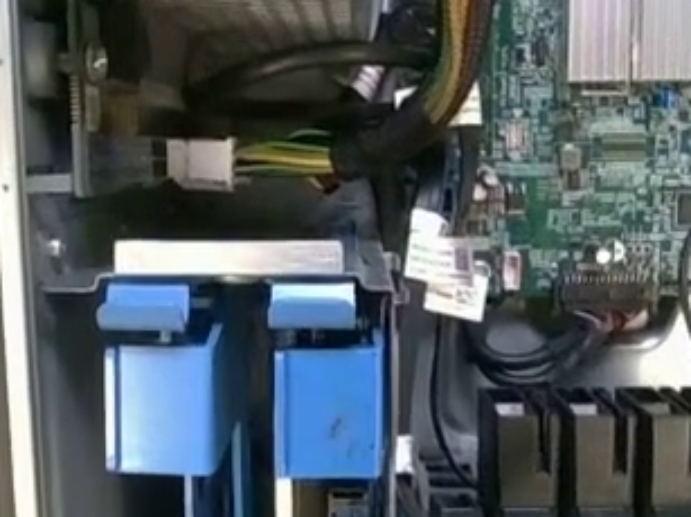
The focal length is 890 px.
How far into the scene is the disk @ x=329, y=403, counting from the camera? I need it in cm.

about 17.4 centimeters

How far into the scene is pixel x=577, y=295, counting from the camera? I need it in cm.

about 30.6 centimeters

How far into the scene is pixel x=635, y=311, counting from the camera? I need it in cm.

about 30.7 centimeters

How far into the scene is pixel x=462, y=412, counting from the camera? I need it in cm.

about 31.5 centimeters

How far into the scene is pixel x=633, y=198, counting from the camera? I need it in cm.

about 30.7 centimeters

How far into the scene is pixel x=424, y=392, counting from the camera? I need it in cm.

about 31.6 centimeters

